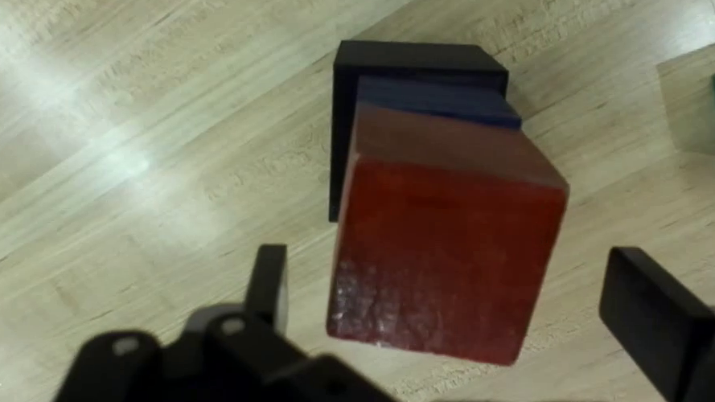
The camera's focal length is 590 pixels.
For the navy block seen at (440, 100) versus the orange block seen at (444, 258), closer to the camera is the orange block.
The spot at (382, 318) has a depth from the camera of 14.5cm.
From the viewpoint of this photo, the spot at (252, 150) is 30.7cm away.
